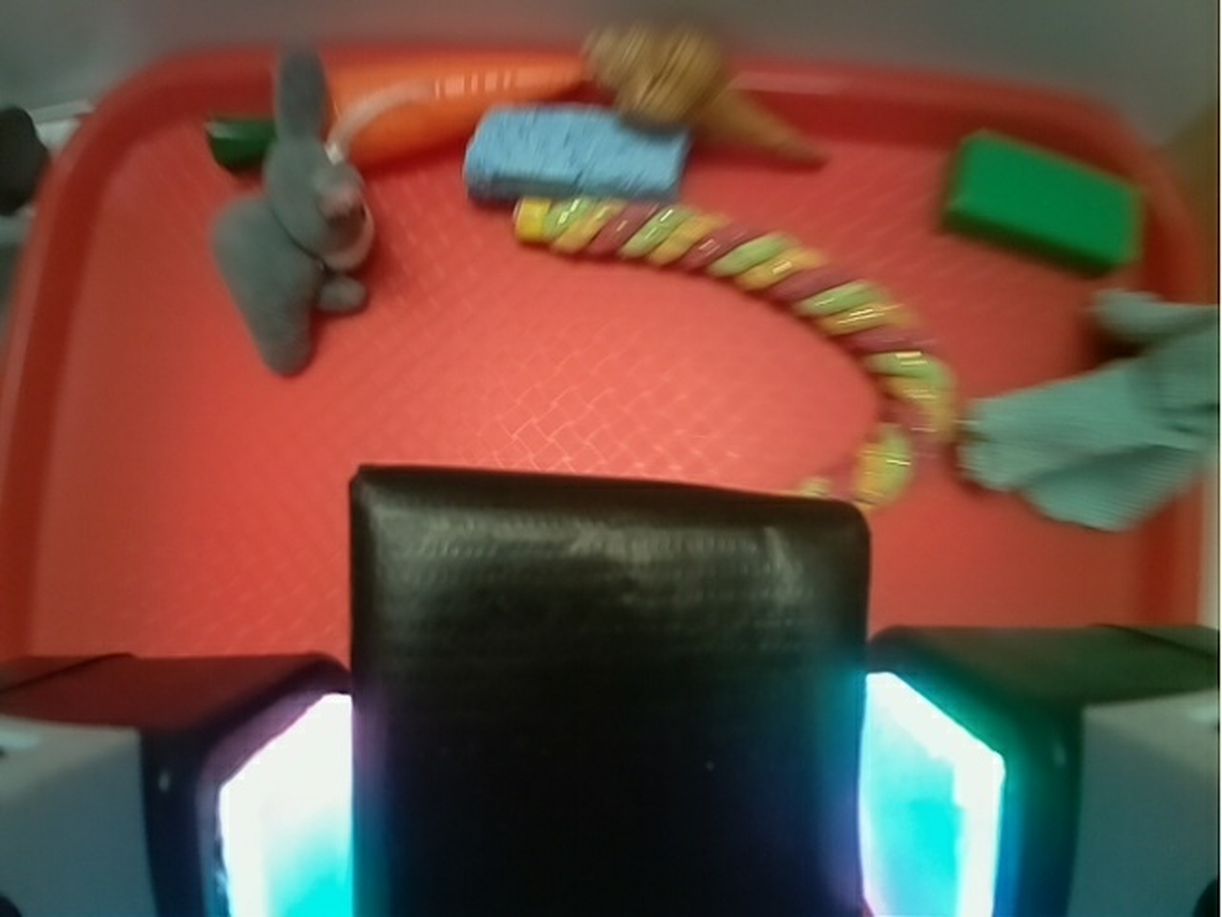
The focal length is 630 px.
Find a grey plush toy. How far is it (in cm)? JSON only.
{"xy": [287, 247], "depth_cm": 18.7}
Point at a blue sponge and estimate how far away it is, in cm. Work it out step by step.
Position in the image: (531, 151)
Edge pixels: (466, 152), (686, 152)
Size in pixels = 686 - 466 = 220 px
Physical size ≈ 7.2 cm
Depth = focal length × physical size / size in pixels = 630 × 7.2 / 220 = 20.6 cm
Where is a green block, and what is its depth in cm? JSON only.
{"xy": [1020, 195], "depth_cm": 19.6}
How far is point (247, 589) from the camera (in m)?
0.206
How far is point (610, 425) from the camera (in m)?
0.206
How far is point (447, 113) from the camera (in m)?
0.204
